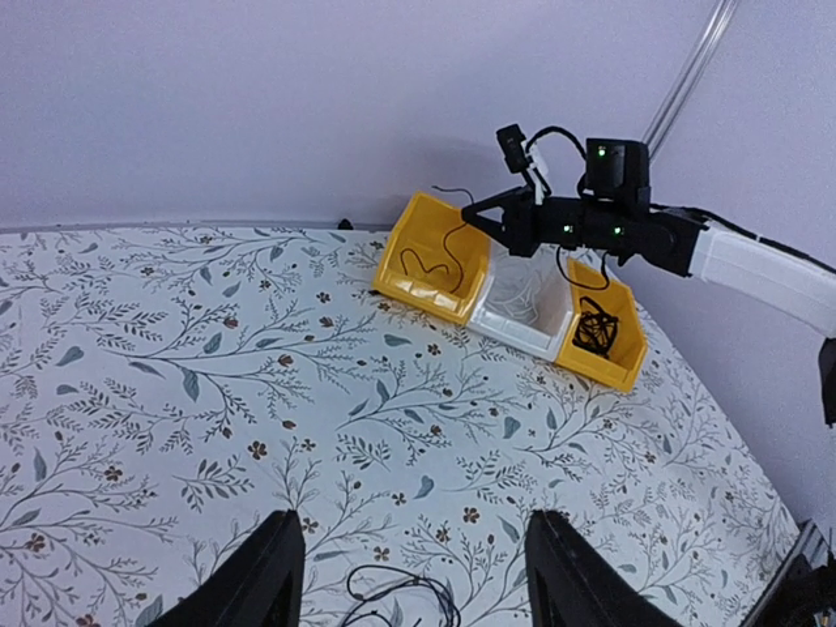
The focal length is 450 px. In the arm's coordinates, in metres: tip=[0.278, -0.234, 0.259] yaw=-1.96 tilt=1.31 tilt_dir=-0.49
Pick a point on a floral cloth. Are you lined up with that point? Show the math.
Floral cloth: at (204, 379)
Where the gripper would land if it went straight down: below the picture
Error right in the picture ≈ -0.117 m
Error up in the picture ≈ 0.206 m
Picture right, in the arm's axes = (cos(yaw), sin(yaw)) = (cos(-1.96), sin(-1.96)) = (-0.379, -0.925)
Picture up, in the arm's axes = (-sin(yaw), cos(yaw)) = (0.925, -0.379)
Move = error right × picture right + error up × picture up = -0.117 × (-0.379, -0.925) + 0.206 × (0.925, -0.379) = (0.235, 0.030) m
Goal = tip + move = (0.278, -0.234) + (0.235, 0.030) = (0.513, -0.204) m
Distance to move = √(0.235² + 0.030²) = 0.237 m
Lined up (within 0.02 m)? 0.237 ≥ 0.02, so no
